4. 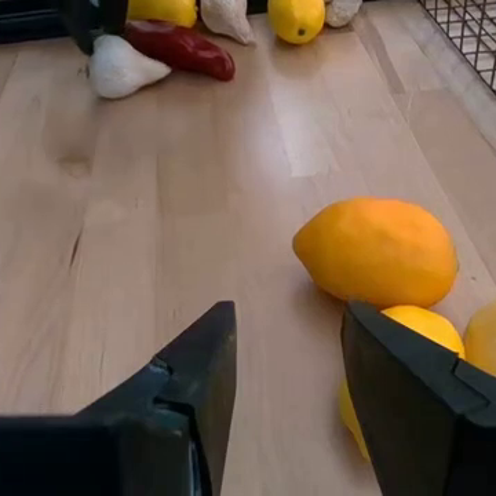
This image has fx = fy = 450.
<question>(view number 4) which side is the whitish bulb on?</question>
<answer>Left.</answer>
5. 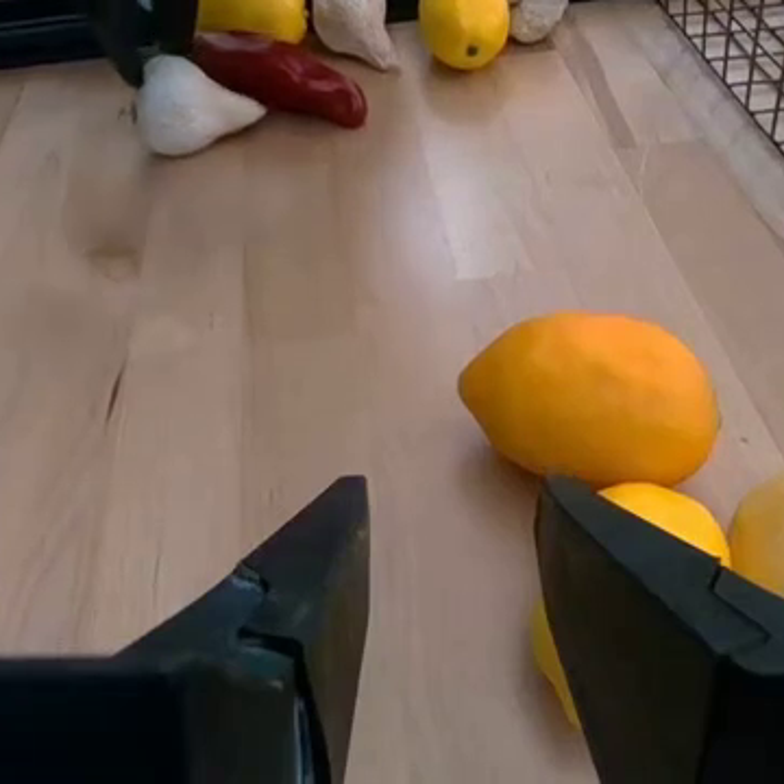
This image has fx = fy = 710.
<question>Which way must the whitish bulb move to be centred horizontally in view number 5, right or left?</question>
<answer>Right.</answer>
